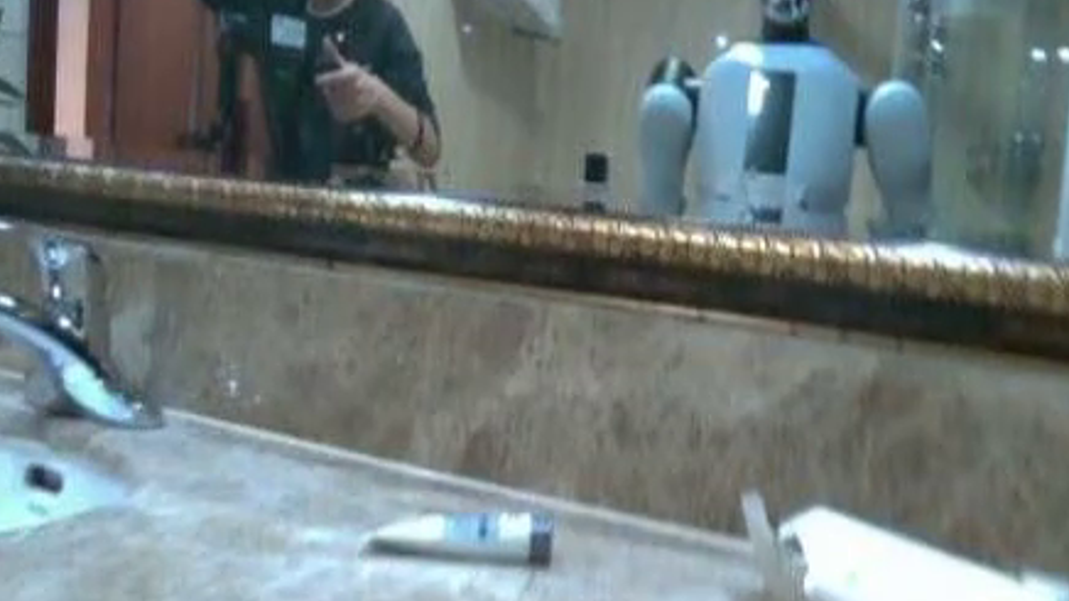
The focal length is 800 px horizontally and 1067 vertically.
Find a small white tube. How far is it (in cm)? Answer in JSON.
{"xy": [462, 538], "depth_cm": 49.6}
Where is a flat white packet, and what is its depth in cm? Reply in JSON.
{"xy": [905, 587], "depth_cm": 43.8}
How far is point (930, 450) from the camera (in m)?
0.567
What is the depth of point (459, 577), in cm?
46.9
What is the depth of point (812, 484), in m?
0.593
